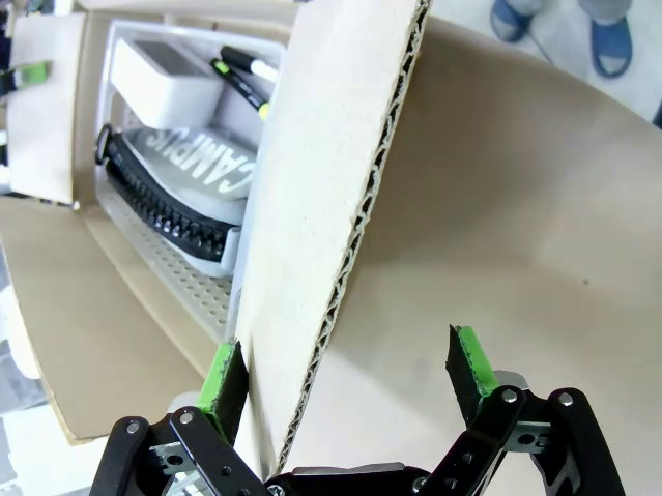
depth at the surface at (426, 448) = 270 mm
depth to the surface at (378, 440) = 302 mm
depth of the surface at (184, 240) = 274 mm
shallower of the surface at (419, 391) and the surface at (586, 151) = The surface at (586, 151)
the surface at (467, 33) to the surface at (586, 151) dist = 95 mm
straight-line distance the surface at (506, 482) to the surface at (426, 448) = 73 mm
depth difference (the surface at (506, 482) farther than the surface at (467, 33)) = 40 mm
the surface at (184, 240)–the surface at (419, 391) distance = 211 mm
